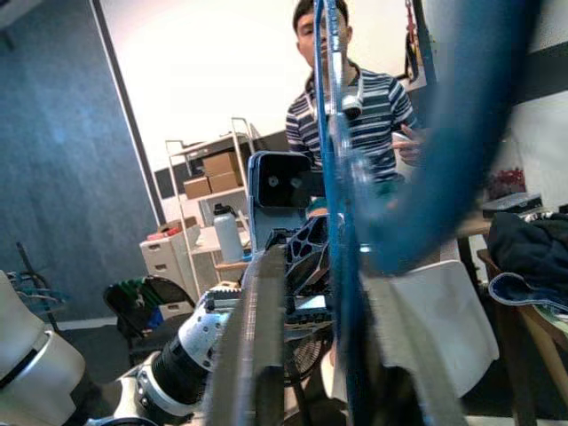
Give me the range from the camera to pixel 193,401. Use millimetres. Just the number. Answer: 296
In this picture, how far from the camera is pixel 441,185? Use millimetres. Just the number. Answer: 60
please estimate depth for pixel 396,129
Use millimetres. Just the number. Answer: 1183
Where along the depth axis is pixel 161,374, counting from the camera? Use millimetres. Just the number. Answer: 291
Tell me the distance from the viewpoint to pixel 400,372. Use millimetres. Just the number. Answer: 63
